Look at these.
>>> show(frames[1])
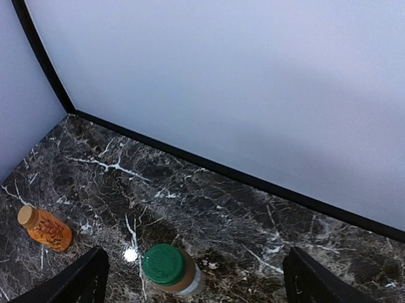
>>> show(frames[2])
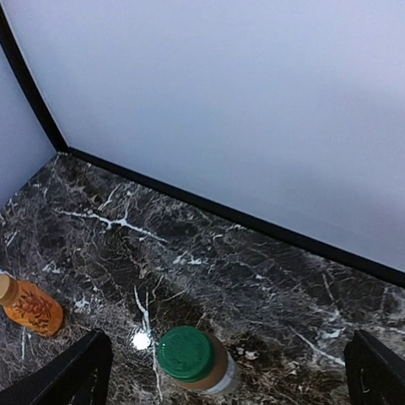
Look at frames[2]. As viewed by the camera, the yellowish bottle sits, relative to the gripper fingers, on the left.
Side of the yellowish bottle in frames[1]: left.
